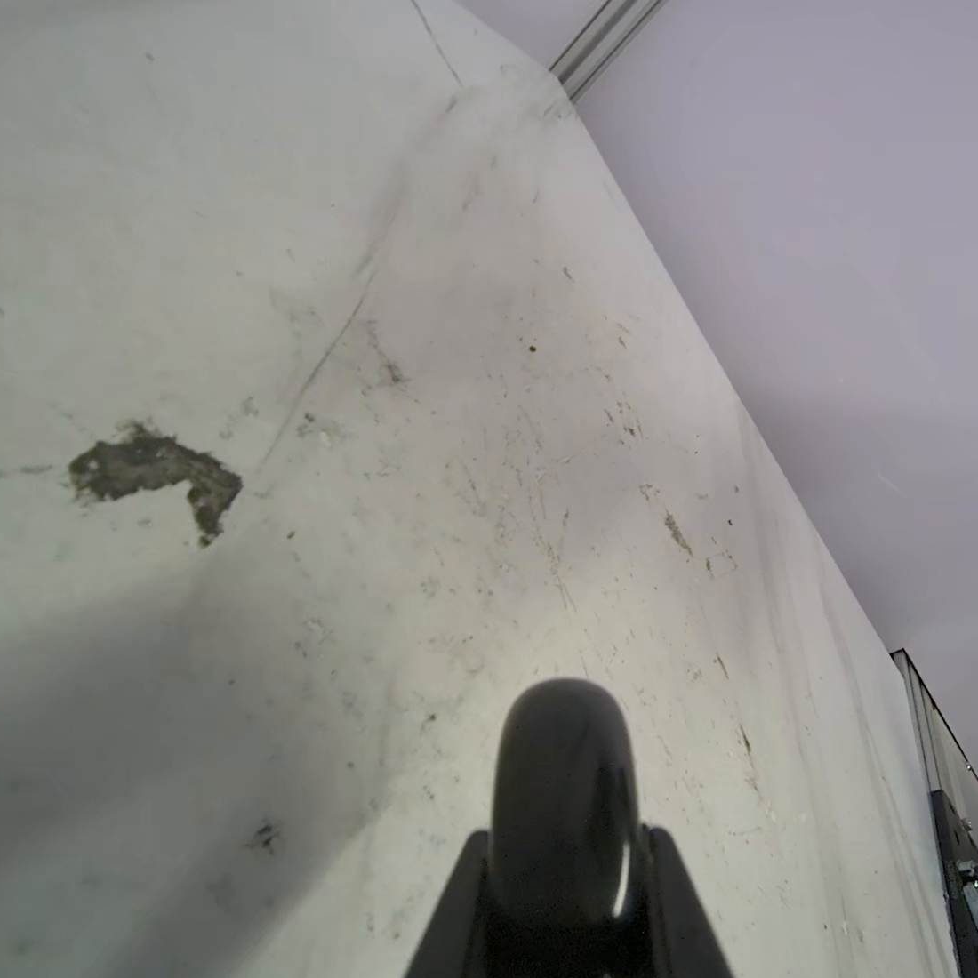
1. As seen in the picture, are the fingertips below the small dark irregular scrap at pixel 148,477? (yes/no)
yes
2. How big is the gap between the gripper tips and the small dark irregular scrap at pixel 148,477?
11.2 cm
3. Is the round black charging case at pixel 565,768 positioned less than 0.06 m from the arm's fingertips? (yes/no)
yes
